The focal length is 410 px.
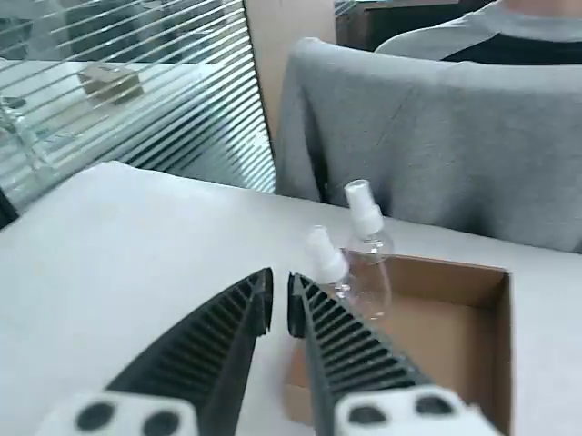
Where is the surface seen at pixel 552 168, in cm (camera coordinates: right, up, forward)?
(27.7, 5.4, 44.8)

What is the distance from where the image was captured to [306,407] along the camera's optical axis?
0.339 meters

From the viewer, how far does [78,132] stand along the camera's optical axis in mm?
816

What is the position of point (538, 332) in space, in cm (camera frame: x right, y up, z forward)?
(23.6, -11.2, 40.3)

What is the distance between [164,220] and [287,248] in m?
0.209

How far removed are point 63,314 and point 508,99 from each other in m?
0.554

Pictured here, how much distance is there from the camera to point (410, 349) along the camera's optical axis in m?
0.405

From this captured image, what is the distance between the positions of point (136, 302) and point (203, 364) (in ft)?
1.444

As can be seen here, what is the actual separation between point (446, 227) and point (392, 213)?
0.075 meters

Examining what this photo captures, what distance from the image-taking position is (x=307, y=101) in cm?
54.7

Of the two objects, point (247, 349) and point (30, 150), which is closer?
point (247, 349)

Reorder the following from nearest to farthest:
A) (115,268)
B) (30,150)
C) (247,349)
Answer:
(247,349) → (115,268) → (30,150)

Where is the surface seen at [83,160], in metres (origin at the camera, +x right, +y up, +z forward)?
(-0.432, 0.117, 0.830)

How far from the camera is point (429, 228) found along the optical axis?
1.749ft

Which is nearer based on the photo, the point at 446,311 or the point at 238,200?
the point at 446,311

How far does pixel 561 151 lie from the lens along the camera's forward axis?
432mm

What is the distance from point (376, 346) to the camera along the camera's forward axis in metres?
0.096

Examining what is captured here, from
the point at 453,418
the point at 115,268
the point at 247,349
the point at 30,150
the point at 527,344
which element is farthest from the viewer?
the point at 30,150

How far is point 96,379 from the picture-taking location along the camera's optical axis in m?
0.417

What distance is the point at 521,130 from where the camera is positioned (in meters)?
0.439

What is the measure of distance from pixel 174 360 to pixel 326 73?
46.9 centimetres
